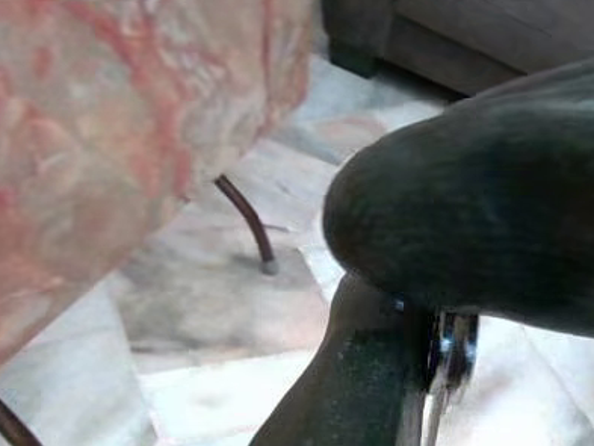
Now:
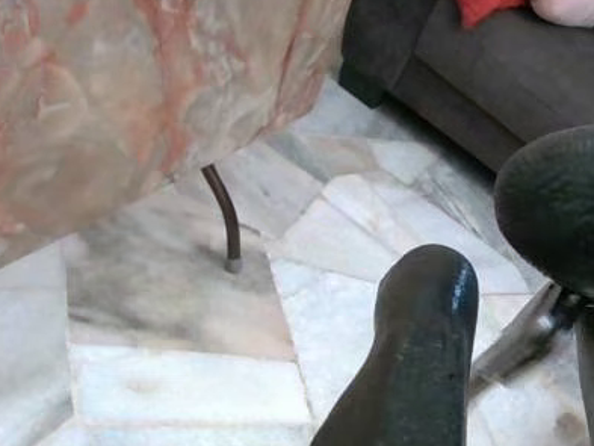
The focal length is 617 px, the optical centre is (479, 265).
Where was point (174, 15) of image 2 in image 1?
[139, 38]
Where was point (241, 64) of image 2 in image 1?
[220, 69]
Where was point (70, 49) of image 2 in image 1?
[48, 99]
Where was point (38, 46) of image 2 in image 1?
[16, 105]
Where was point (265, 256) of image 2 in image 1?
[298, 251]
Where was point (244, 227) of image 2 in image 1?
[270, 228]
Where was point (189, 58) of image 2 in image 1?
[167, 76]
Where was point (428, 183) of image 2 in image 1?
hidden
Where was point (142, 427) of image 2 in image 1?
[223, 437]
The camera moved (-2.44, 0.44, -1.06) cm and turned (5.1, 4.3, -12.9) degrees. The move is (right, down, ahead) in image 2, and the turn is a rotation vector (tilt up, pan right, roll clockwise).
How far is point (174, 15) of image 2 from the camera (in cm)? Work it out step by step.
Match in image 1: (139, 38)
Lens distortion: small
Without the rotation = (139, 38) rotated by (-5.1, -4.3, 12.9) degrees = (144, 15)
Parallax in x = 144 - 174 = -30 px
Pixels from centre = 144 - 479 = -335 px
Depth = (focal length * move right - pixels from centre * move ahead) / parallax = (617 * (-2.44) - (-335) * (-1.06)) / (-30) = (-1505.48 - 355.1) / (-30) = -1860.58 / (-30) = 62.0 cm
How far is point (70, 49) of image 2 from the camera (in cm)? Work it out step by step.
Match in image 1: (48, 99)
Lens distortion: small
Without the rotation = (48, 99) rotated by (-5.1, -4.3, 12.9) degrees = (33, 50)
Parallax in x = 33 - 70 = -37 px
Pixels from centre = 33 - 479 = -446 px
Depth = (focal length * move right - pixels from centre * move ahead) / parallax = (617 * (-2.44) - (-446) * (-1.06)) / (-37) = (-1505.48 - 472.76) / (-37) = -1978.24 / (-37) = 53.5 cm
